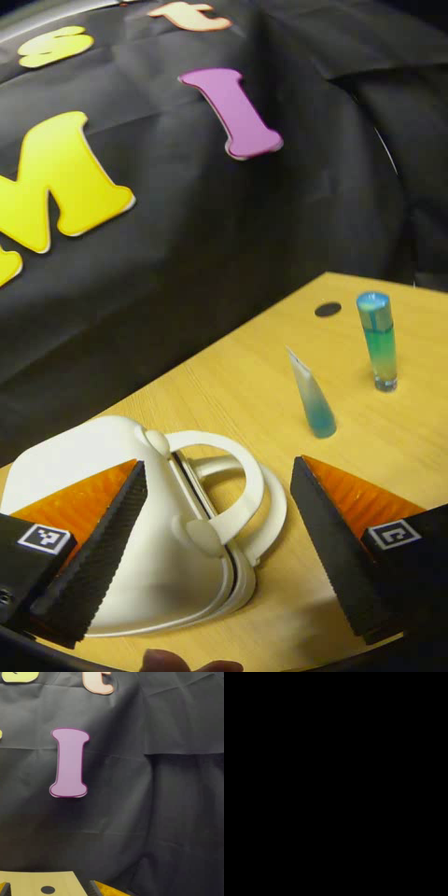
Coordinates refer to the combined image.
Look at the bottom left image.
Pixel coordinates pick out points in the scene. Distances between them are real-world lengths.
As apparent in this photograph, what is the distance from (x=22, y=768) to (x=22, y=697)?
41.3 cm

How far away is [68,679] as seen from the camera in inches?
32.91

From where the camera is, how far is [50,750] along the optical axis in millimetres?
788

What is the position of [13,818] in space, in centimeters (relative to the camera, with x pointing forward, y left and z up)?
(70.5, 41.4, -16.2)

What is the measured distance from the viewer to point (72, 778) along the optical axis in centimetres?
82.3

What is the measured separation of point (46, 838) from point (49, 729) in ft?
1.851

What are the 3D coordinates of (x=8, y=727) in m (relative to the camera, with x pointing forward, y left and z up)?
(0.713, 0.423, 0.308)

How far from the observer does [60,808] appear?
0.801 m

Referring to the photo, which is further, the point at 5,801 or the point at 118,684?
the point at 118,684

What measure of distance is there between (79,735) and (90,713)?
0.157 metres

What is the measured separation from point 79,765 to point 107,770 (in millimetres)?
141

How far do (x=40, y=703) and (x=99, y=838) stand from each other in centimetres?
79.6

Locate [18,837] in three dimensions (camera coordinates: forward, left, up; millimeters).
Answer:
(713, 400, -260)

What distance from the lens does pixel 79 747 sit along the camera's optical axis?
0.842 metres

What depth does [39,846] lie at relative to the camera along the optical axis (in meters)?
0.753

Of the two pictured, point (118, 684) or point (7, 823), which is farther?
point (118, 684)

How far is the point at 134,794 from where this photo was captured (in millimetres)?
974

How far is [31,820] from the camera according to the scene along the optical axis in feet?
2.427

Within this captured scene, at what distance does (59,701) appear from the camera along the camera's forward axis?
2.705ft

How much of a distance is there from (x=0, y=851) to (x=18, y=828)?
0.516 feet
